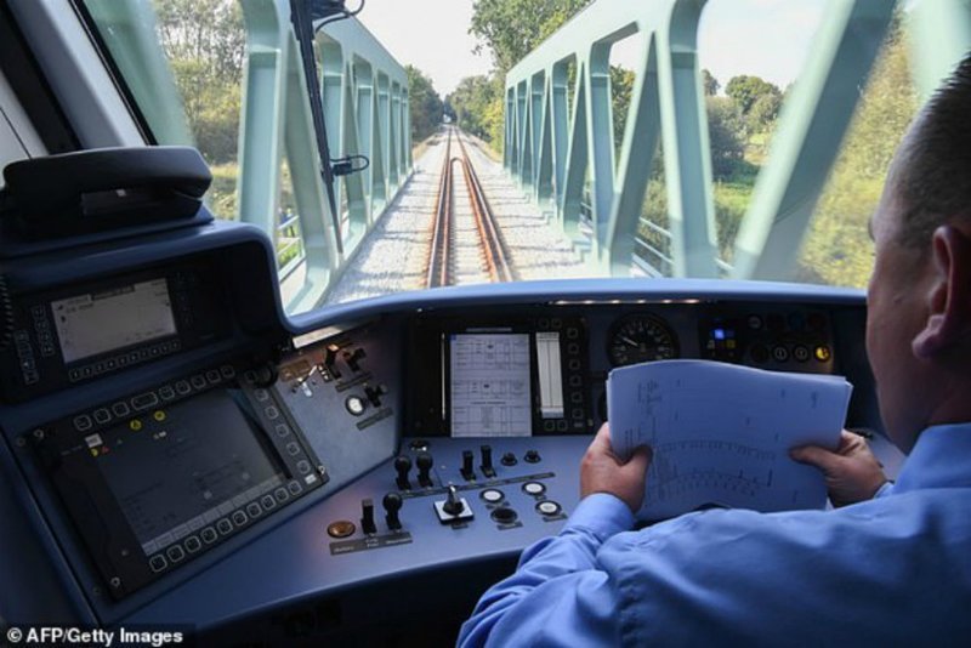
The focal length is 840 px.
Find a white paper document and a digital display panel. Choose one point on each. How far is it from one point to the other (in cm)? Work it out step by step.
White paper document: pixel (724, 433), depth ≈ 101.2 cm
Digital display panel: pixel (185, 465), depth ≈ 106.3 cm
Offset in the image plane ≈ 67.1 cm
Depth offset = 106.3 - 101.2 = 5.1 cm
Straight-line distance = √(offset in the image plane² + depth offset²) = √(67.1² + 5.1²) = 67.3 cm
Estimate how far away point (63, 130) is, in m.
1.300
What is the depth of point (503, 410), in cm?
138.2
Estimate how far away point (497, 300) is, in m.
1.390
